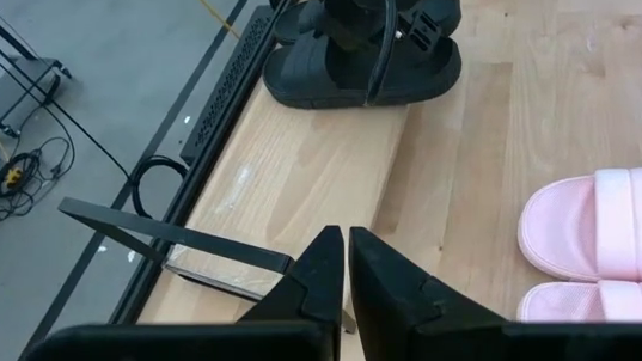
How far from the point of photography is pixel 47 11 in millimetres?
3069

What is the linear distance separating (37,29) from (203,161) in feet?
11.150

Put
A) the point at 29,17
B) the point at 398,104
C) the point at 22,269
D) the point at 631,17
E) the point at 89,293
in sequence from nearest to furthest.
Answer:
the point at 398,104 < the point at 631,17 < the point at 89,293 < the point at 22,269 < the point at 29,17

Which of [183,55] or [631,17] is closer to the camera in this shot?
[631,17]

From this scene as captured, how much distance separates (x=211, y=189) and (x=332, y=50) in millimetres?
205

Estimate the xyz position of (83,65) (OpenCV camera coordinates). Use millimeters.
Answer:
(-1549, -750, 2457)

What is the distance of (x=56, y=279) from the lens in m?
1.592

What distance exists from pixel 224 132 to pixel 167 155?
4.600 ft

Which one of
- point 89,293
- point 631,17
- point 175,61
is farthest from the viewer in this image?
point 175,61

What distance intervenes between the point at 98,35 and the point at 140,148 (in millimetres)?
1290

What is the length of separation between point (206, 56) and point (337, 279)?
226.8 centimetres

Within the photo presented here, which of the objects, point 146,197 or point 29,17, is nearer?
point 146,197

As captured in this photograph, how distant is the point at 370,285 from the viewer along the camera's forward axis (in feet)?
0.270

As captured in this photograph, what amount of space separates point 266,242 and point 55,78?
8.687 ft

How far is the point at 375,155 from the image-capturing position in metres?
0.397

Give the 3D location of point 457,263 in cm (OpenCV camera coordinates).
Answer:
(12.5, 7.7, 35.9)

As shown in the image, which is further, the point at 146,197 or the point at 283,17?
the point at 146,197

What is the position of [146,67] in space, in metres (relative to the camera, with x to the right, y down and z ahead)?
(-1.030, -0.666, 2.244)

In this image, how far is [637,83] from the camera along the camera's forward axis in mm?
410

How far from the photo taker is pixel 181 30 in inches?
92.92

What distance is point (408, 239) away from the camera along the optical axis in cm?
38.4

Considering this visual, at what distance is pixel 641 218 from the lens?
29.0cm

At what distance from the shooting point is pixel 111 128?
2029 mm
